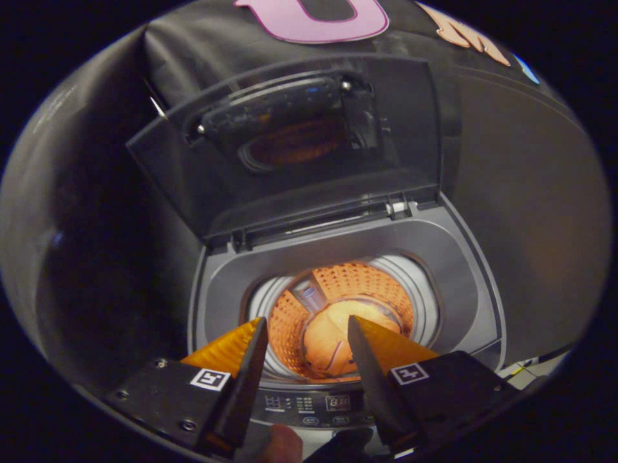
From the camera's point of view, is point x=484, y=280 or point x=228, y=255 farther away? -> point x=228, y=255
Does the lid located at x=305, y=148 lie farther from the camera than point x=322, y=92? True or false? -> true
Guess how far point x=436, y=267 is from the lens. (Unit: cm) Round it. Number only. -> 24
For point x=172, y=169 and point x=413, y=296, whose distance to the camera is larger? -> point x=413, y=296
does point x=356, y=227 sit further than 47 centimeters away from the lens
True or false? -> false
